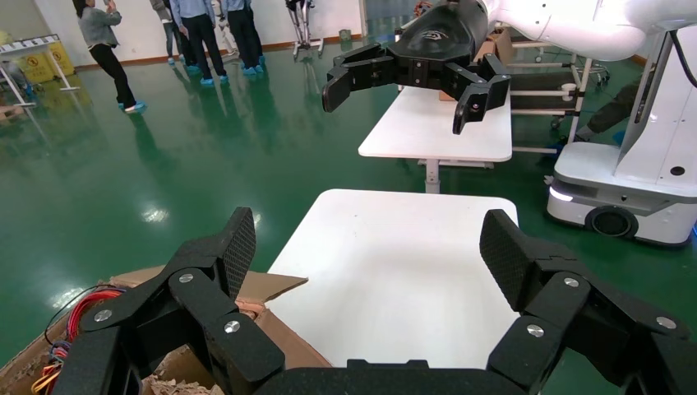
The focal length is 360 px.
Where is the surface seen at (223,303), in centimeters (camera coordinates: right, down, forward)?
(-3.3, 2.7, 9.4)

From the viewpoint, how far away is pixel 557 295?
0.098 m

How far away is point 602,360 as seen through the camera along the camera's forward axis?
0.101 meters

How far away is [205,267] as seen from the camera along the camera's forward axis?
112mm

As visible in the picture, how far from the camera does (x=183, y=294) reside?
9.8 cm

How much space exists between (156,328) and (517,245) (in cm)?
11.8

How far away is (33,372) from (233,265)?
456 mm

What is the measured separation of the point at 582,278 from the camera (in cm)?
10.5

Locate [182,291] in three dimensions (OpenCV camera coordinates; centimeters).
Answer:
(-4.6, 2.5, 9.9)

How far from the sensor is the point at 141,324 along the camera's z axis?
0.094 m

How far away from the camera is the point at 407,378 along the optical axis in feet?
0.223

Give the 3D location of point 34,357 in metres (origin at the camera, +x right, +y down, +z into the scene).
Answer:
(-0.365, 0.181, 0.412)

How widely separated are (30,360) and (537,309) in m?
0.544

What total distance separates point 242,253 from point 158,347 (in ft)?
0.151

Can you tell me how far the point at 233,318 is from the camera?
89 mm

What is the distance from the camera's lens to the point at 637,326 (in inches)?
3.61

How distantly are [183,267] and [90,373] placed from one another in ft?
0.131
